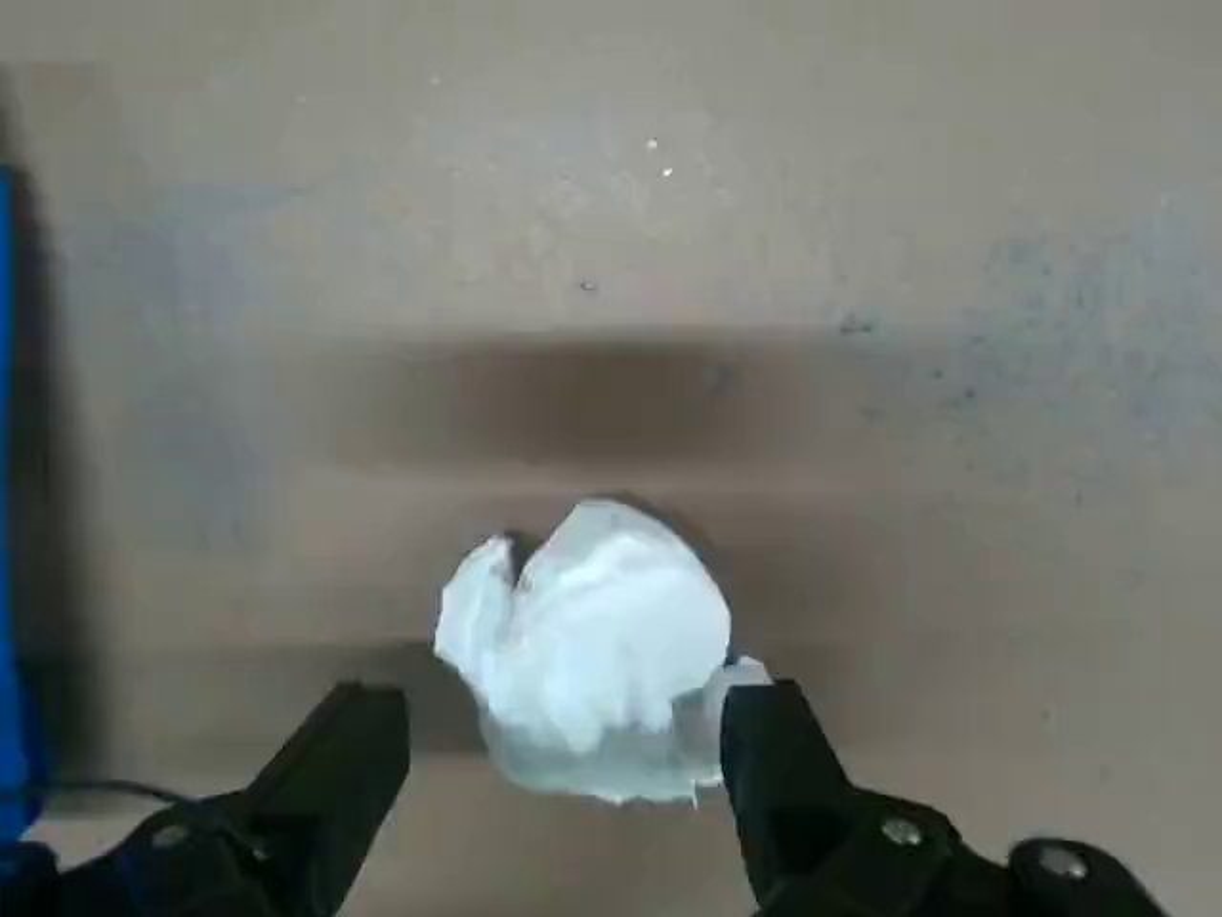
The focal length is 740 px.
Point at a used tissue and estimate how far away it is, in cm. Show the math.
Location: (587, 658)
Edge pixels: (538, 550), (674, 800)
Size in pixels = √((674 − 538)² + (800 − 550)²) = 285 px
Physical size ≈ 6.4 cm
Depth = focal length × physical size / size in pixels = 740 × 6.4 / 285 = 16.6 cm
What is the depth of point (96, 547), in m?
0.176
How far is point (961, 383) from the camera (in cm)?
17.0
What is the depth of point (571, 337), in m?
0.167
